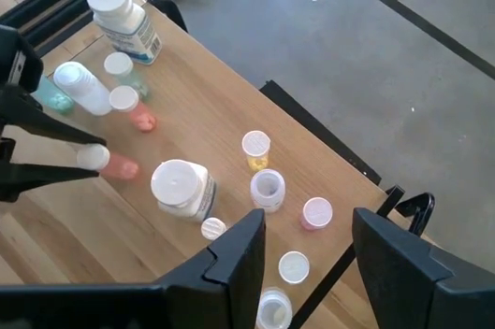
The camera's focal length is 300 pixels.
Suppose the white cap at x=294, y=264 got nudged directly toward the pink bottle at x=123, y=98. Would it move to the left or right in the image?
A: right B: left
B
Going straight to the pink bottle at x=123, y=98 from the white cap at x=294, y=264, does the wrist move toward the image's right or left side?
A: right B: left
B
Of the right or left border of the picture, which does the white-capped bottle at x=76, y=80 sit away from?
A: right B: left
A
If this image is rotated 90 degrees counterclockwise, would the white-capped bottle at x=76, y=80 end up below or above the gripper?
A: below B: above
A
